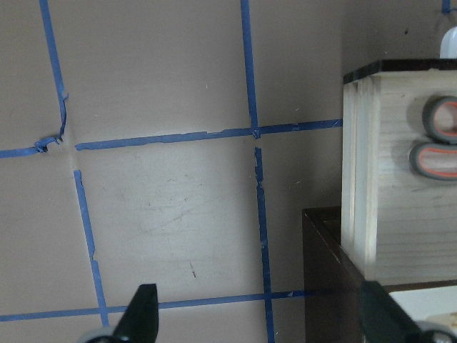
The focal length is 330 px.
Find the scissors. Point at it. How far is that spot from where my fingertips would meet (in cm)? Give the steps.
Where the fingertips would meet: pixel (256, 291), depth ~ 16.0 cm
Scissors: pixel (433, 160), depth ~ 31.9 cm
Forward = object depth - fingertip depth = 31.9 - 16.0 = 15.9 cm
Right of the fingertips ~ 18.4 cm
Down from the fingertips ~ -6.9 cm
Total distance = sqrt(forward**2 + right**2 + down**2) = sqrt(15.9**2 + 18.4**2 + (-6.9)**2) = 25.3 cm
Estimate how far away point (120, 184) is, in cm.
44.5
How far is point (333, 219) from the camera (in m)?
0.41
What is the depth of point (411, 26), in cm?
40.5
